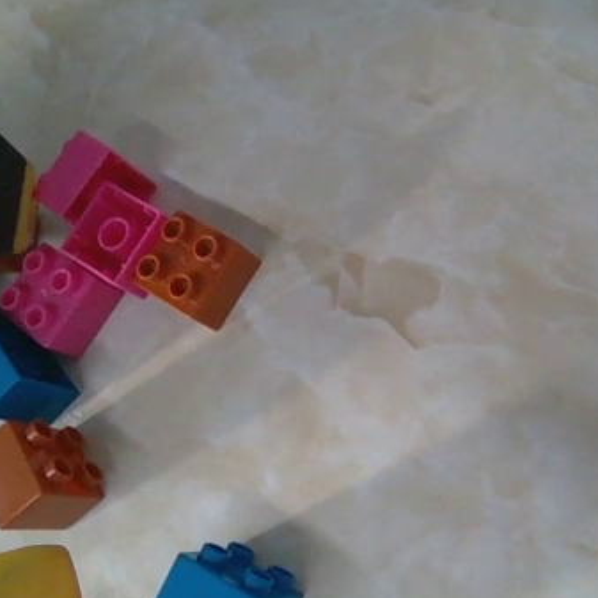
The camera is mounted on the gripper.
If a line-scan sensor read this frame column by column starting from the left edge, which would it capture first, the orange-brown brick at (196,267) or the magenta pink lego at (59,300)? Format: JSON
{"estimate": "the magenta pink lego"}
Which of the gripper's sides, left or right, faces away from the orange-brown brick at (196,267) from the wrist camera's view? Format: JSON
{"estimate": "right"}
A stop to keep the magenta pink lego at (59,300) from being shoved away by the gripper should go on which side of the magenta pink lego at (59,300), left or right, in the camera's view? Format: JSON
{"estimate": "left"}
